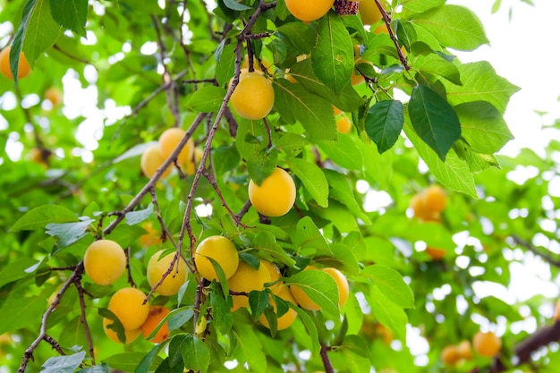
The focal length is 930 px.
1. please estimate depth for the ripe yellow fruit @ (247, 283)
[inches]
23.6
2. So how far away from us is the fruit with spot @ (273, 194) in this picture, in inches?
24.0
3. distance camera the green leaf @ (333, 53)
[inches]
22.2
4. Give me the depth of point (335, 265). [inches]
25.7
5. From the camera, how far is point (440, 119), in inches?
20.5
